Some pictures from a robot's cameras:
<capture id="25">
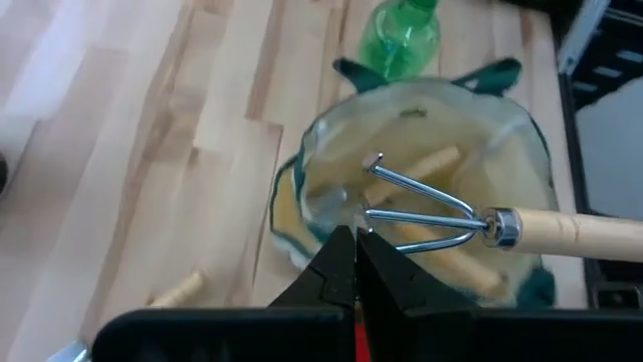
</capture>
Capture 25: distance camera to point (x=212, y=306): 0.294 m
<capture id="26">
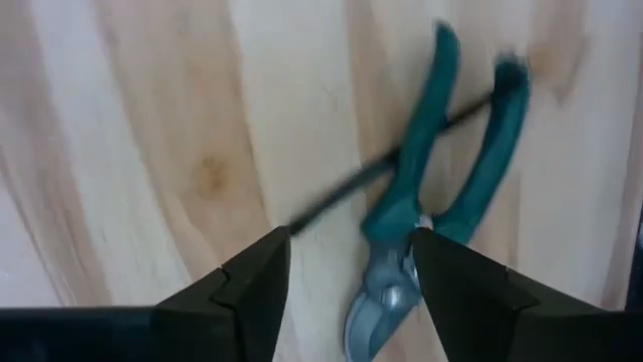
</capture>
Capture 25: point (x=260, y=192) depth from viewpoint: 0.336 m
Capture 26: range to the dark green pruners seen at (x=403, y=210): 0.153 m
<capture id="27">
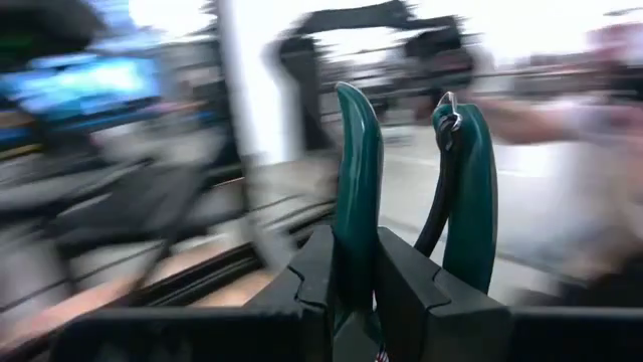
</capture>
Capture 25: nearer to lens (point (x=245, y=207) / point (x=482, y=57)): point (x=245, y=207)
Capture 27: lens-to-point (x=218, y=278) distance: 0.540 m
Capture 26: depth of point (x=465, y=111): 0.161 m
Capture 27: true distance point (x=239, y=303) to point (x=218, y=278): 0.068 m
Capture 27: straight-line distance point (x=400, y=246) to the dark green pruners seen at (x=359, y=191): 0.021 m
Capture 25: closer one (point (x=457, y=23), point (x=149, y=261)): point (x=149, y=261)
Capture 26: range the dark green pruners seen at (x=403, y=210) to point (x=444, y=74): 0.064 m
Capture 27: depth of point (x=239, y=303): 0.497 m
